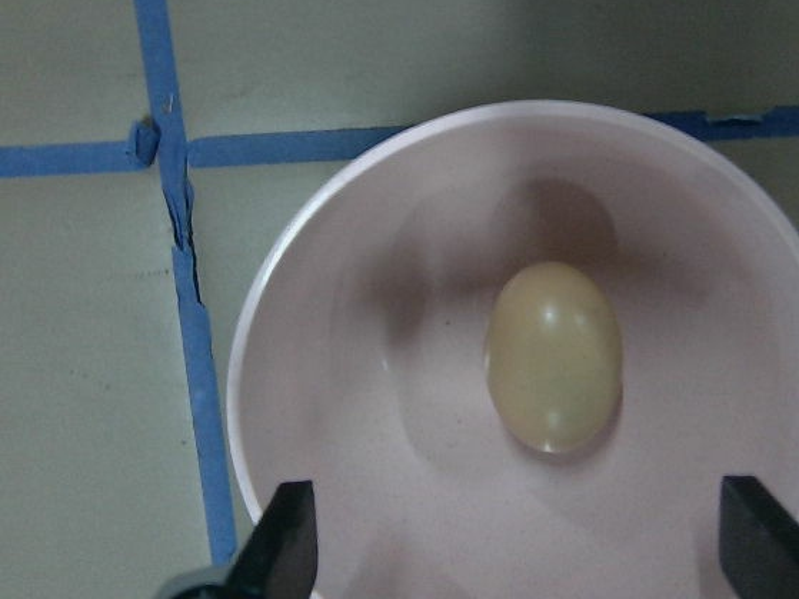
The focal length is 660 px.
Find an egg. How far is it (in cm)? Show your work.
Position in the image: (553, 342)
Endpoints: (553, 262), (553, 452)
Apparent span = 452 - 262 = 190 px
Actual span: about 5.7 cm
Distance from the camera = focal length * actual span / apparent span = 660 * 5.7 / 190 = 19.8 cm
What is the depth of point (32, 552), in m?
0.237
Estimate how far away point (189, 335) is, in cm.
22.3
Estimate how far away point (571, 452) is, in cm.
22.4
